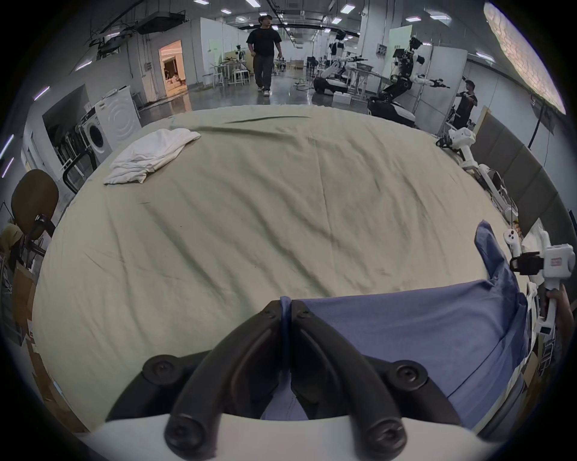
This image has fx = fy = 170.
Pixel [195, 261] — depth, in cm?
18.9 centimeters

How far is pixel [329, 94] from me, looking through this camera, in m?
2.633 meters

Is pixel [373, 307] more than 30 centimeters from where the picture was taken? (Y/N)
N

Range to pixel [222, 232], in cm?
21.4 centimeters

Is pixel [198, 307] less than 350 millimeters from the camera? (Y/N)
Y

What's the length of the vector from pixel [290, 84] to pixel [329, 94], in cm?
145.3 centimeters

